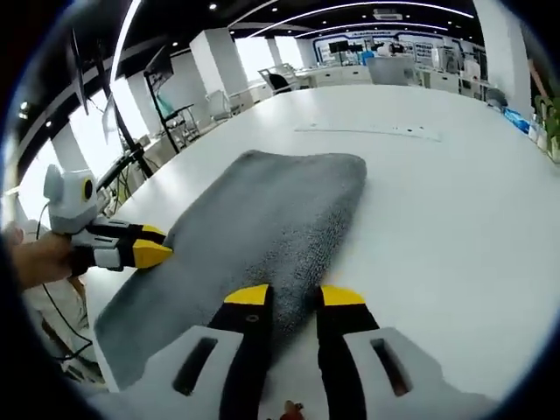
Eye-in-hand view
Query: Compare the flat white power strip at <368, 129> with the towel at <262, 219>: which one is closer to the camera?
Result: towel
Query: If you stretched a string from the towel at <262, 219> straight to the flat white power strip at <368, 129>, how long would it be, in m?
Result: 0.257
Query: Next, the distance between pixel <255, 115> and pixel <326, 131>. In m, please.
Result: 0.386
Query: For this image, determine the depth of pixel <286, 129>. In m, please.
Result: 0.391
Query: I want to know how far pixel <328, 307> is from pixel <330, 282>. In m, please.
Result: 0.041
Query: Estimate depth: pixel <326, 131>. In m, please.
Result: 0.321
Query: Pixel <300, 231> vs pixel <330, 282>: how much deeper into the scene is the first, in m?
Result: 0.022
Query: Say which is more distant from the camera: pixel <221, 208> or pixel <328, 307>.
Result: pixel <221, 208>
